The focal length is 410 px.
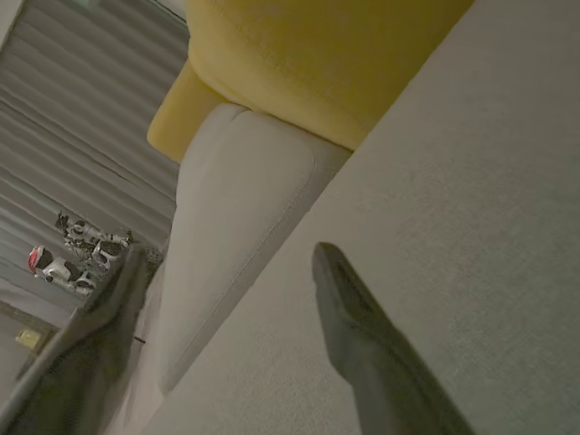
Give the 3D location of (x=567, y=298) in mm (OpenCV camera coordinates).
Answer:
(118, 35, 195)

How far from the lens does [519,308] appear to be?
209 mm

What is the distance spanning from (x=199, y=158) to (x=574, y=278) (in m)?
1.800

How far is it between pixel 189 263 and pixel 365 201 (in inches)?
22.57

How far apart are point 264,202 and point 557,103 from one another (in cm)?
49.8

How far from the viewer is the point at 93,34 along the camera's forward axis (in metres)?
3.318

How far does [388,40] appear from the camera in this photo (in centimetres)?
56.5

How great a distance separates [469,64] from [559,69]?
0.100 meters

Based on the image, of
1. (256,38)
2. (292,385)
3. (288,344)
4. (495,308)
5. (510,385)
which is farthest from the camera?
(256,38)

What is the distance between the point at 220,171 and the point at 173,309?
1.478 ft

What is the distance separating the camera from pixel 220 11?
0.534 metres

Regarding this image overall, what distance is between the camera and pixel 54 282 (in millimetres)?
3519

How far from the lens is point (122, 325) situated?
81 mm

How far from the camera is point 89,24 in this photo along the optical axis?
3295mm

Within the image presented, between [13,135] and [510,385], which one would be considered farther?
[13,135]

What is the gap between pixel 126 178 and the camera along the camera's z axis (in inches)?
145.42

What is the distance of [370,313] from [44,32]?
410.2cm

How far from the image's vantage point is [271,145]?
89.8 centimetres

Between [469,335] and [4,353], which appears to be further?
[4,353]

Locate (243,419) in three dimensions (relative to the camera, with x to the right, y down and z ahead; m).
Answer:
(-0.038, 0.164, 0.331)

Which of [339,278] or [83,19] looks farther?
[83,19]

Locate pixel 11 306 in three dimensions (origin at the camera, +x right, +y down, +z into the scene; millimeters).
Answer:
(-2341, 752, 3159)

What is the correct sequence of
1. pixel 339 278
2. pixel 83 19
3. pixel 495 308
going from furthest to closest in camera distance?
pixel 83 19 → pixel 495 308 → pixel 339 278
